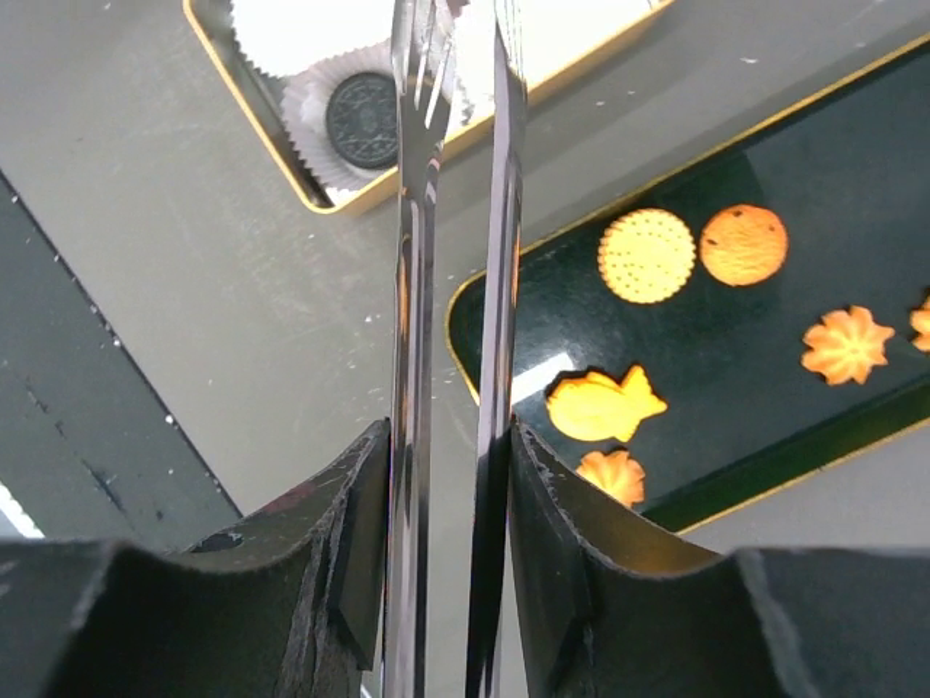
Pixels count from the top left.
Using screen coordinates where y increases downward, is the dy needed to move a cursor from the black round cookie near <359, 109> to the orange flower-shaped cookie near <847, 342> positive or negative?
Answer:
positive
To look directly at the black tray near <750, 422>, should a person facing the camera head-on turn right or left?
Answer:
left
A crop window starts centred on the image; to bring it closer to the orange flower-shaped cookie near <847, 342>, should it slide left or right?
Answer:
right
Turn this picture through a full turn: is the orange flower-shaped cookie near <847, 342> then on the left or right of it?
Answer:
right
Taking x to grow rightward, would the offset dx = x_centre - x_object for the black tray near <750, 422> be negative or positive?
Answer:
negative
